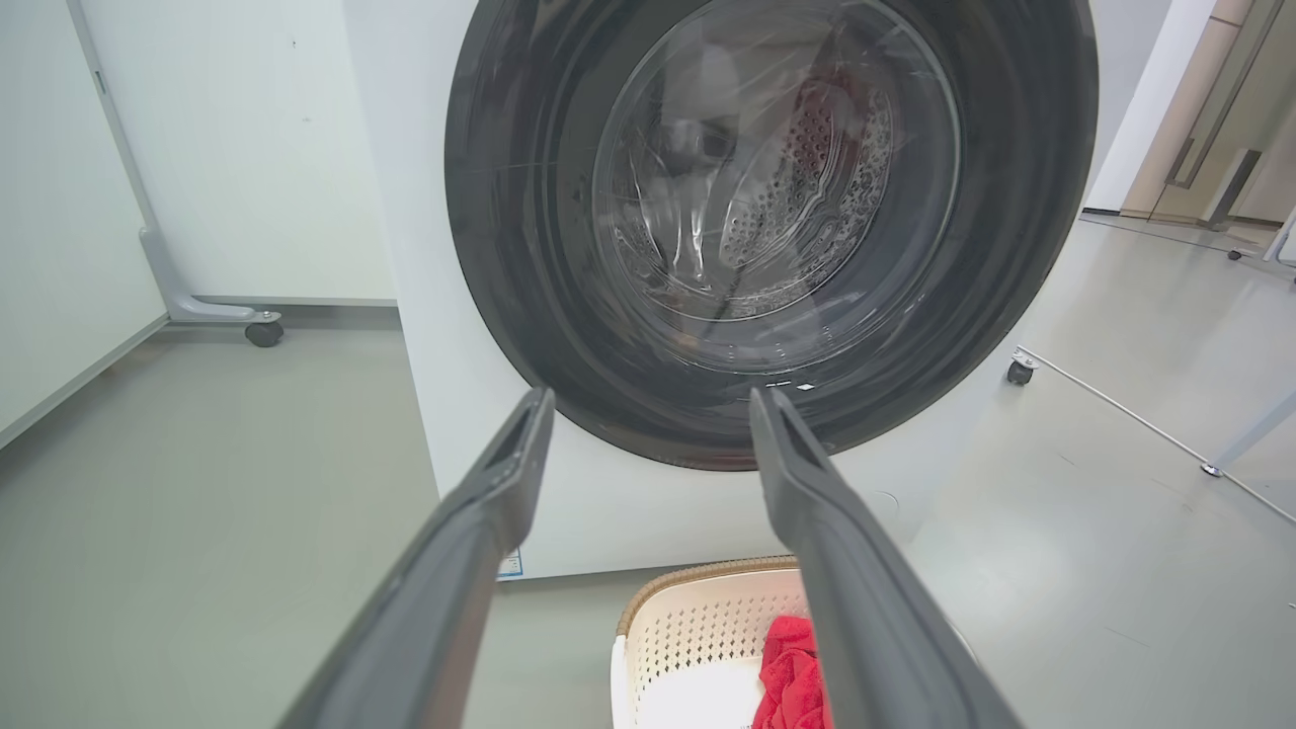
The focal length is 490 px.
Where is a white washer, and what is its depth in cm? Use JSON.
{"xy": [628, 259], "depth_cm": 42.5}
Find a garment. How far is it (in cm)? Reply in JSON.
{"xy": [807, 697], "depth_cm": 46.3}
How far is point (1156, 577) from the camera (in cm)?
74.4
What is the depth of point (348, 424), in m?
0.87
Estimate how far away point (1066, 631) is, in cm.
65.4
